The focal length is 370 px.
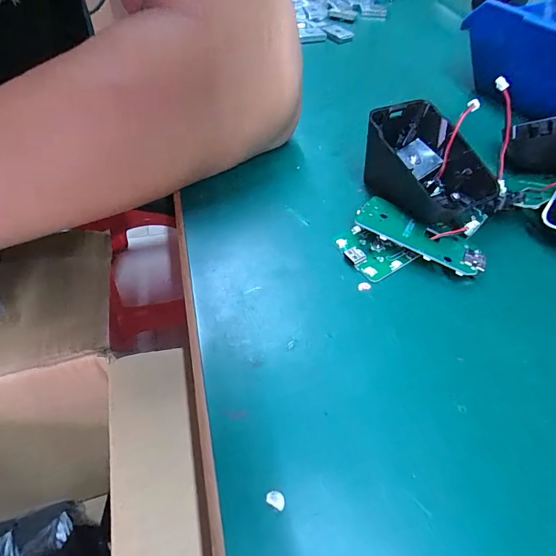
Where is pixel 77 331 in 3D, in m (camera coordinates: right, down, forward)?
(-0.159, 0.042, 0.289)

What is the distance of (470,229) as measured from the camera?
0.185 meters

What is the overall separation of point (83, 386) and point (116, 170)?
19.5cm

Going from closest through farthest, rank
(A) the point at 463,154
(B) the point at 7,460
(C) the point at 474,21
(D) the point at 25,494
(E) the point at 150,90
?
(E) the point at 150,90, (A) the point at 463,154, (C) the point at 474,21, (B) the point at 7,460, (D) the point at 25,494

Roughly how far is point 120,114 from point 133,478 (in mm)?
208

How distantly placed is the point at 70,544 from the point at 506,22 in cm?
72.9

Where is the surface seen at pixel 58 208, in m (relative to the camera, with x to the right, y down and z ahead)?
(-0.100, -0.032, 0.166)

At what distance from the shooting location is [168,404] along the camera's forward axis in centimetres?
25.9

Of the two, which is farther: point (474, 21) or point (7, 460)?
point (7, 460)

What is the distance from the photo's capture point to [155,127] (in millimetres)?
168

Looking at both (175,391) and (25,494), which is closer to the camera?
(175,391)

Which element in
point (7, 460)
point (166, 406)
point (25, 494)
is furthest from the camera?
point (25, 494)

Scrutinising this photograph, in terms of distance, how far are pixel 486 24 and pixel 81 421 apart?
1.557 ft

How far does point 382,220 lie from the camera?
18.4 cm

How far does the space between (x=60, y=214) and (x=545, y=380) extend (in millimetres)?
286

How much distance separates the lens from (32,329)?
0.286 metres

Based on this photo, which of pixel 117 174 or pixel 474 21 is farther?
pixel 474 21

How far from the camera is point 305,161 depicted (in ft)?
0.758

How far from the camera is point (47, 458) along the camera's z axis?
38.1cm

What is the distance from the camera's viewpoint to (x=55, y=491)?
0.475 metres

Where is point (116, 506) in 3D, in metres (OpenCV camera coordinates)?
(-0.095, 0.135, 0.216)

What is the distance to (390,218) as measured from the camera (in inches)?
7.36

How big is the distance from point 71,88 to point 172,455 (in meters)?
0.215
